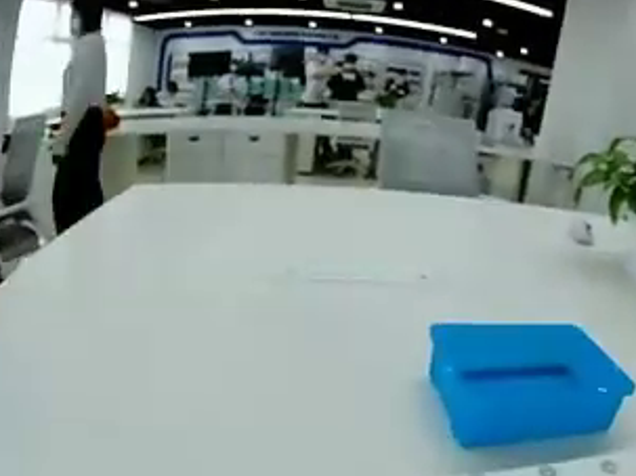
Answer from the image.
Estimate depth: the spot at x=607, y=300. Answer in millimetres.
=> Roughly 577 millimetres.
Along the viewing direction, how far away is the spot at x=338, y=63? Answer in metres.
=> Roughly 5.594 metres.
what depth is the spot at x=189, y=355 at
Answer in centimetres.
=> Roughly 43.7 centimetres.
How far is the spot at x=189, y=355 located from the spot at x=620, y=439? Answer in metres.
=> Roughly 0.429 metres.
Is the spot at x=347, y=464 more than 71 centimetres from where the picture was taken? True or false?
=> False.
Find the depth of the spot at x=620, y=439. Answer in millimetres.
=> Roughly 296 millimetres.
